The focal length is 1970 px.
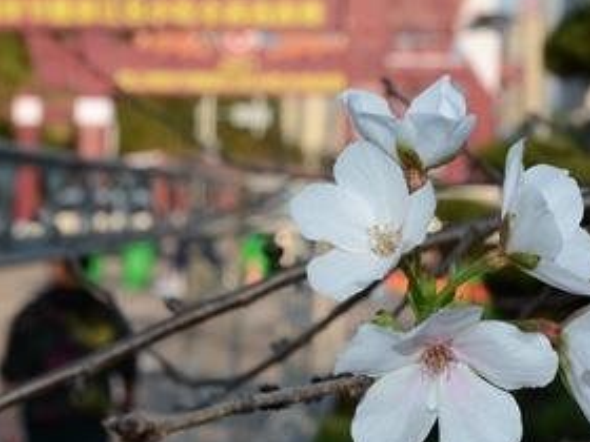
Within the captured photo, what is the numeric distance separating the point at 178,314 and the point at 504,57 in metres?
30.8

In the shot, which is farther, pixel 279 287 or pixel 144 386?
pixel 144 386

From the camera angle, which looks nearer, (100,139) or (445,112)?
(445,112)

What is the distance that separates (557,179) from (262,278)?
24.8 inches

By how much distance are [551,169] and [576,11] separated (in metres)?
5.38

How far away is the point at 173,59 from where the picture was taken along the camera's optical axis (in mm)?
28205

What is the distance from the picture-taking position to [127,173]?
959 cm

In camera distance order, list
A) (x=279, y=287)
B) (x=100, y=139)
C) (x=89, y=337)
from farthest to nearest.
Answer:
(x=100, y=139), (x=89, y=337), (x=279, y=287)

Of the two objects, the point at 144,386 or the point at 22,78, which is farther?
the point at 22,78

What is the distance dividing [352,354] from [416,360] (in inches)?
1.2

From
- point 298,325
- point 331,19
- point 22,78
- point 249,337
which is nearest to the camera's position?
point 298,325

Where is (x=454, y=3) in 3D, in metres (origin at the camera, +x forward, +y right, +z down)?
(25.82, 2.09, -2.86)

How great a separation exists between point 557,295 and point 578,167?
6.40ft

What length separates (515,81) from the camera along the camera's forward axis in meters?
32.2

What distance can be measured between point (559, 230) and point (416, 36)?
26.3 m

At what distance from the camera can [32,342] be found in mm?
8315

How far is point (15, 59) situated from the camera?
235 ft

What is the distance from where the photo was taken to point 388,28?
25.4m

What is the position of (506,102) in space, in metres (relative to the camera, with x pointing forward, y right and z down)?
(36.49, 3.91, -2.20)

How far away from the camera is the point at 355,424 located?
0.89 metres

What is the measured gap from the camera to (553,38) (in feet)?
24.9

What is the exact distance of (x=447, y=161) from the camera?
1000mm

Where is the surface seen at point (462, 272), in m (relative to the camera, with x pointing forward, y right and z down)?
(0.93, 0.08, 0.02)
